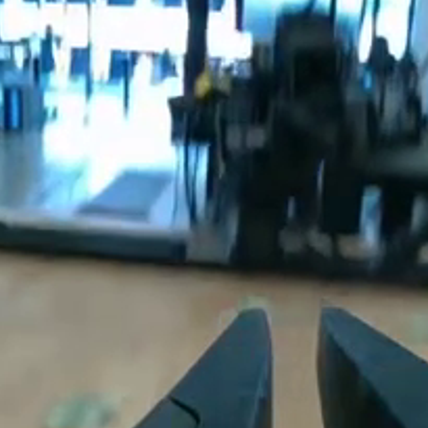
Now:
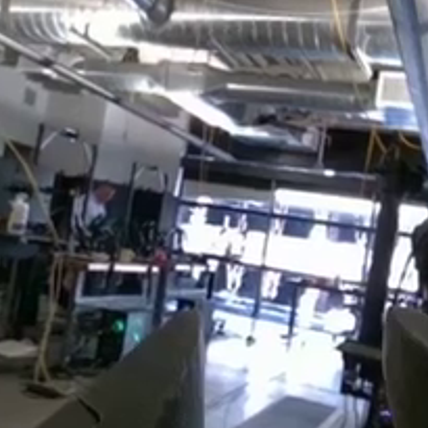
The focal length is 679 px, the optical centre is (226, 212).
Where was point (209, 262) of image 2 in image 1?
[31, 44]
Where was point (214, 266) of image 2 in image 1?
[36, 48]
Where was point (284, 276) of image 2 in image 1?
[114, 52]
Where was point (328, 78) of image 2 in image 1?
out of view
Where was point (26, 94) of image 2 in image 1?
out of view
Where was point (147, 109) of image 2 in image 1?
out of view
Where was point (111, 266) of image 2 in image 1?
out of view
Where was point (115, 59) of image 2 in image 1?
out of view
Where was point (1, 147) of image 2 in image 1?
out of view
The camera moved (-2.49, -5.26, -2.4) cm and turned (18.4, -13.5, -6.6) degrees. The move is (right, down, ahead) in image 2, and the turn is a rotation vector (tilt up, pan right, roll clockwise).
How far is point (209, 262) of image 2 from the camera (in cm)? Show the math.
Same point in image 1: (31, 44)
Lens distortion: small
Corrected for the turn = (31, 44) rotated by (-18.4, 13.5, 6.6) degrees = (207, 257)
Shift in y = 257 - 262 = -5 px, too small to triangulate
Depth by eye ≈ 530.3 cm
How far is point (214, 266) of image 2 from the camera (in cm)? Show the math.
Same point in image 1: (36, 48)
Lens distortion: small
Corrected for the turn = (36, 48) rotated by (-18.4, 13.5, 6.6) degrees = (211, 261)
Shift in y = 261 - 266 = -5 px, too small to triangulate
Depth by eye ≈ 529.8 cm
